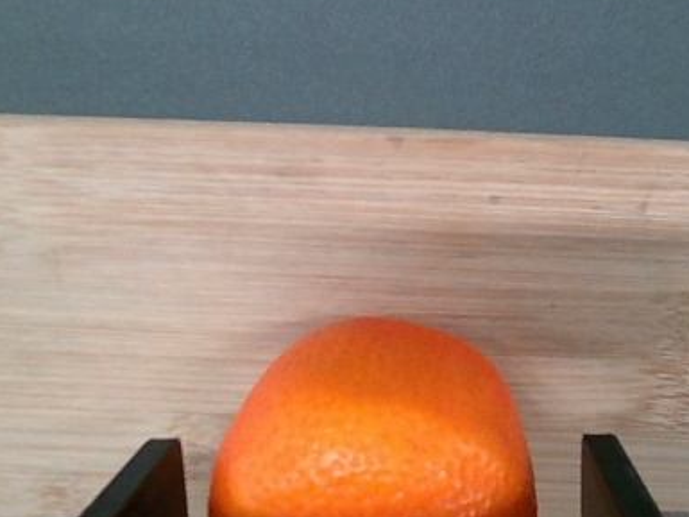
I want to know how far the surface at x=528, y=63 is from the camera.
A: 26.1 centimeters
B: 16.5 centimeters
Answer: B
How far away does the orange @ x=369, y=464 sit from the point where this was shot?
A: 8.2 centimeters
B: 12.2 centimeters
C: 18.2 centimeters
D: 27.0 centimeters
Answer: B
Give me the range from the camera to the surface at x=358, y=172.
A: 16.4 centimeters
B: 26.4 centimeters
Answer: A
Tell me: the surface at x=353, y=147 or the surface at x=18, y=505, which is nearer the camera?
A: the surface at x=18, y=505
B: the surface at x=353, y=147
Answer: B
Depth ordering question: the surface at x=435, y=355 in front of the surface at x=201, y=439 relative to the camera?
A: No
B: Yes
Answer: B
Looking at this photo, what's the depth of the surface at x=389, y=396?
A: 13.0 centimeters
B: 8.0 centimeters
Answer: A
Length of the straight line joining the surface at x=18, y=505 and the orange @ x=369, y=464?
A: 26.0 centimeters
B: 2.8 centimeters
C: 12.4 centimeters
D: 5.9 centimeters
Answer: C
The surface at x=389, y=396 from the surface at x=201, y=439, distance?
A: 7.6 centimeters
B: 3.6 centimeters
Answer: A
